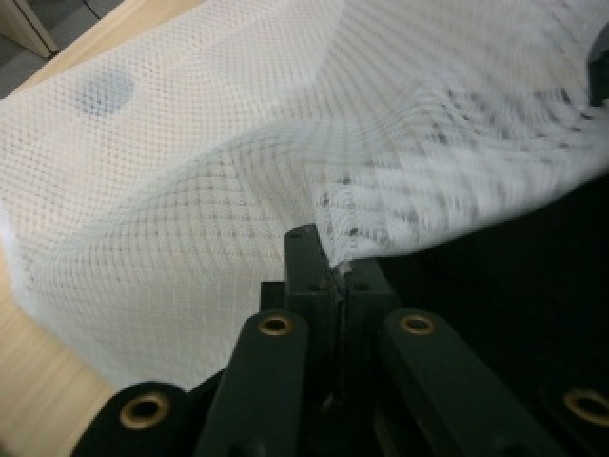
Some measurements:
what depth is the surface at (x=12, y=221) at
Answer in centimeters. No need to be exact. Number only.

28

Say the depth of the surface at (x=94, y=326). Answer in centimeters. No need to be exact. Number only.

23

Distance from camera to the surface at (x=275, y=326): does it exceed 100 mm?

No.

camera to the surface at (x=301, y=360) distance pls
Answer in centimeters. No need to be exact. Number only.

6

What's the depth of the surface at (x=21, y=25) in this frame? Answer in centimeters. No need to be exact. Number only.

160

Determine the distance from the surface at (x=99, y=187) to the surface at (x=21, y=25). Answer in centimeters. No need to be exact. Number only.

183

